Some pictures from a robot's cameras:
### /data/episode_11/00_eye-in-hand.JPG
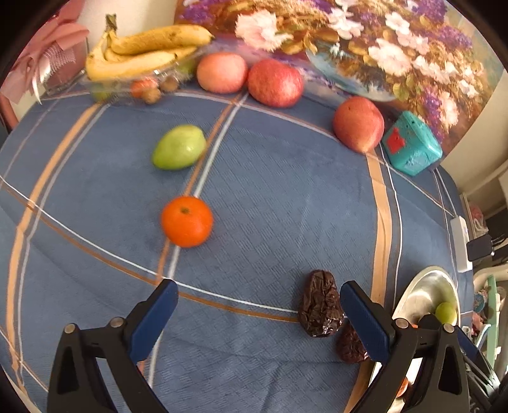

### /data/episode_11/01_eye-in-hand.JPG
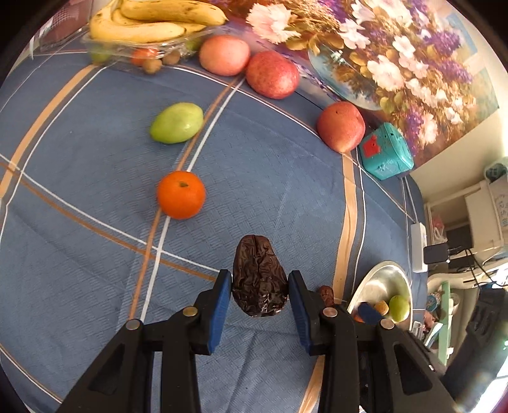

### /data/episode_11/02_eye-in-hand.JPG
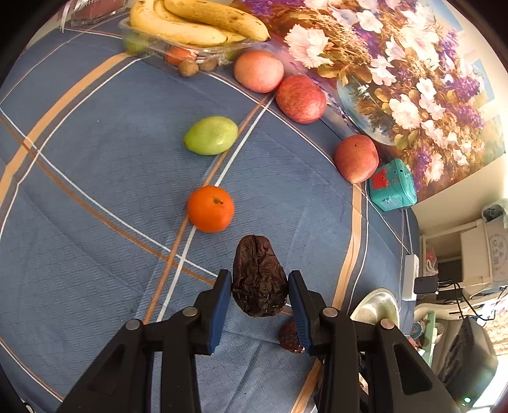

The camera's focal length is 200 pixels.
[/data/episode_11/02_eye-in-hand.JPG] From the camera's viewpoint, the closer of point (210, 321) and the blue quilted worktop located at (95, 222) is point (210, 321).
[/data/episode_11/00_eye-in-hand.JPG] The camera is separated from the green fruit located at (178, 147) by 154 millimetres.
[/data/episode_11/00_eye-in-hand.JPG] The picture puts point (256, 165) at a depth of 192 millimetres.
